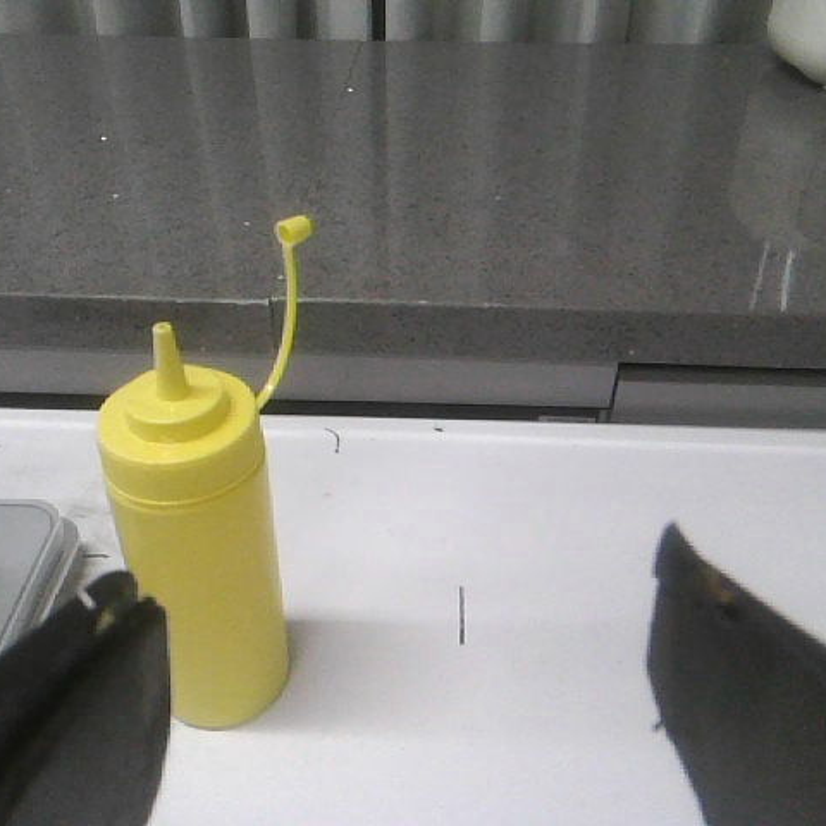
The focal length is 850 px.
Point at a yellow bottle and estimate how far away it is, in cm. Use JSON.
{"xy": [181, 439], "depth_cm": 30.6}
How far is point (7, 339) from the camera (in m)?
0.555
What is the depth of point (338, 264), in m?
0.564
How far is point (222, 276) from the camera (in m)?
0.551
